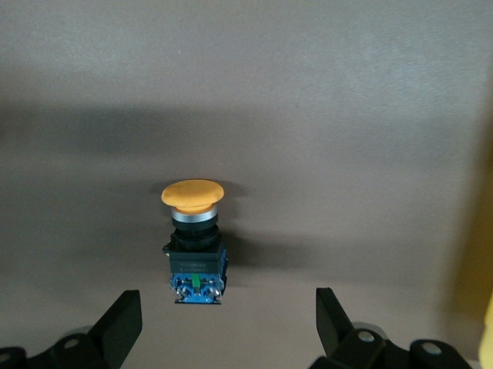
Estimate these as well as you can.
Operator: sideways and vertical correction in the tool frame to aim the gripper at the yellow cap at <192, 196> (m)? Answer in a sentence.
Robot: Aligning the claw with the yellow cap at <192, 196> in the gripper's frame takes 0.023 m left and 0.050 m up.
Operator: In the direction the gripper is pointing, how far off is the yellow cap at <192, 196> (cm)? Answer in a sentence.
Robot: Moving straight along its axis, the tool tip reaches the level of the yellow cap at <192, 196> after 2.7 cm.
